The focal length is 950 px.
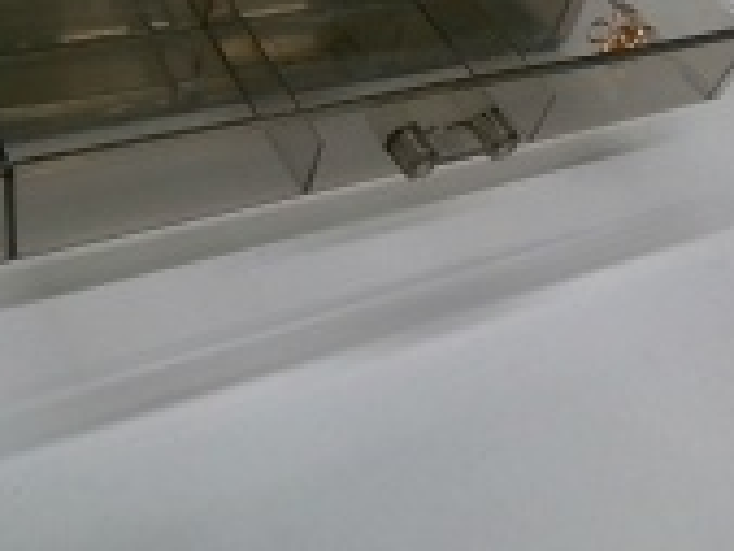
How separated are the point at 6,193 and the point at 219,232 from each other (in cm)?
7.8

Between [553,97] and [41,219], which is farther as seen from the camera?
[553,97]

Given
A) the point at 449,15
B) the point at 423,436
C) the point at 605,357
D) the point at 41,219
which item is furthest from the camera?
the point at 449,15

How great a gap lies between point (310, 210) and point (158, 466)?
0.303 feet

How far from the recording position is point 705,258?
297 millimetres

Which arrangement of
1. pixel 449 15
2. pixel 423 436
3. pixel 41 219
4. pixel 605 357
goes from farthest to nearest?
pixel 449 15
pixel 605 357
pixel 423 436
pixel 41 219

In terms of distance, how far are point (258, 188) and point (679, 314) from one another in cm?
13.0

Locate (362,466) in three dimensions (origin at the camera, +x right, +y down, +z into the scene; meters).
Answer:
(-0.002, 0.043, 0.220)

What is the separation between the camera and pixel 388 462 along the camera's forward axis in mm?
223

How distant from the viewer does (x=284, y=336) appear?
239 millimetres

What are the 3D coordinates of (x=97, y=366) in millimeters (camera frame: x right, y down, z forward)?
(-64, 21, 219)

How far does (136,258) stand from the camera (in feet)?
0.798

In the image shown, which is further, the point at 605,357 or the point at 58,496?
the point at 605,357

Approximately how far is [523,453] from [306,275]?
0.234ft

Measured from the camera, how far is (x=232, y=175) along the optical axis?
21.7 cm

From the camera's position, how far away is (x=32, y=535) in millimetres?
191

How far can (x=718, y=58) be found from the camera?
29.1 centimetres

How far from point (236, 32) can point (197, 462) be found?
13.9 centimetres

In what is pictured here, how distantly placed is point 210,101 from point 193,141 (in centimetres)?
8.8

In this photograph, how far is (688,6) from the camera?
298 millimetres

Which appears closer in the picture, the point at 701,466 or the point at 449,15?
the point at 701,466

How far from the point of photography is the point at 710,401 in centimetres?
26.0

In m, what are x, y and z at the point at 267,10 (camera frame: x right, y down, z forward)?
(-0.032, -0.083, 0.289)
